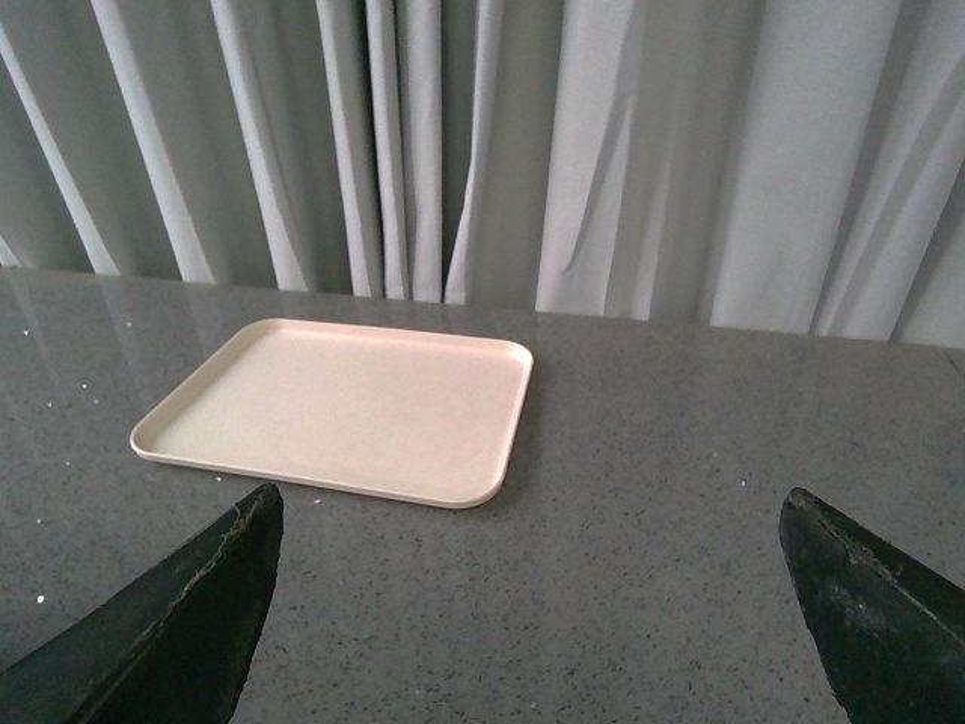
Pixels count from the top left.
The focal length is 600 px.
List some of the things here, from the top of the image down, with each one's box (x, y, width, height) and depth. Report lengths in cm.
gray curtain: [0, 0, 965, 347]; 53.0 cm
beige plastic tray: [130, 320, 402, 188]; 51.4 cm

